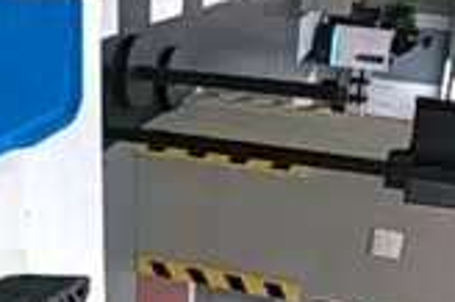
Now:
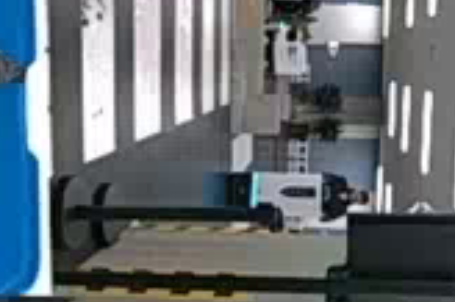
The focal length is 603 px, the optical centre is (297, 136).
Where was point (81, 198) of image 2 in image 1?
[147, 58]
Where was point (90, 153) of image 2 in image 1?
[157, 14]
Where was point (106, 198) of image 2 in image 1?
[172, 60]
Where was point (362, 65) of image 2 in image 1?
out of view
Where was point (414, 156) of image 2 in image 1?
out of view
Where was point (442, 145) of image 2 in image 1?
out of view
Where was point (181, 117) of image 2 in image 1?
out of view
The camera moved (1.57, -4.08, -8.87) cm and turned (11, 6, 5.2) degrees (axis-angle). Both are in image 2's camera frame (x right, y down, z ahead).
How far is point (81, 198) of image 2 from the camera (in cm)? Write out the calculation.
Match in image 1: (147, 58)
Lens distortion: small
With the camera's turn undone = (147, 58) rotated by (-11, -6, -5.2) degrees = (77, 191)
Disparity in y = 191 - 198 = -7 px, too small to triangulate
Depth by eye ≈ 266.5 cm
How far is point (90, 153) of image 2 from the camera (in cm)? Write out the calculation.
Match in image 1: (157, 14)
Lens distortion: small
With the camera's turn undone = (157, 14) rotated by (-11, -6, -5.2) degrees = (86, 146)
Disparity in y = 146 - 153 = -7 px, too small to triangulate
Depth by eye ≈ 280.2 cm
